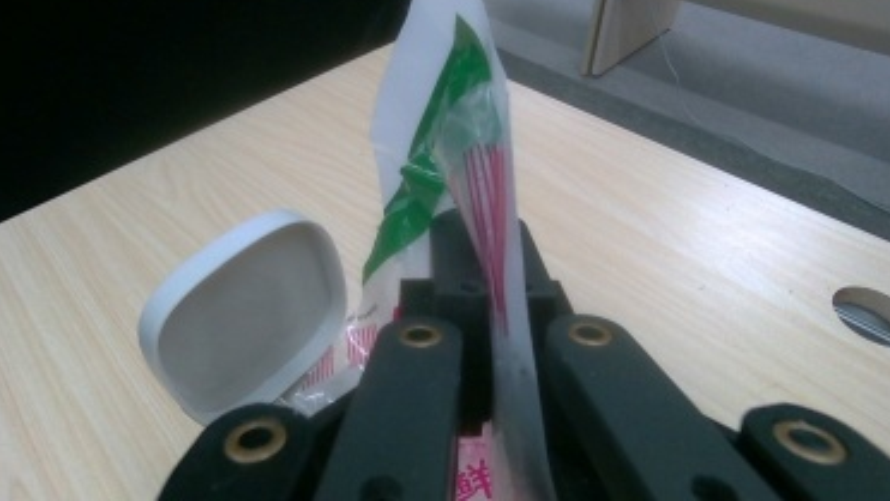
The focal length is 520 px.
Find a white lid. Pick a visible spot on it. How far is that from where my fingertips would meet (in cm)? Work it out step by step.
Where the fingertips would meet: pixel (465, 244), depth ≈ 11.2 cm
White lid: pixel (243, 315), depth ≈ 18.1 cm
Forward = object depth - fingertip depth = 18.1 - 11.2 = 6.9 cm
Right of the fingertips ≈ -7.1 cm
Down from the fingertips ≈ 2.9 cm
Distance = sqrt(forward^2 + right^2 + down^2) = sqrt(6.9^2 + (-7.1)^2 + 2.9^2) = 10.3 cm
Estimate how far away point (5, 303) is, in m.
0.374
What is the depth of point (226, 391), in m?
0.192
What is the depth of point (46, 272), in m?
0.394
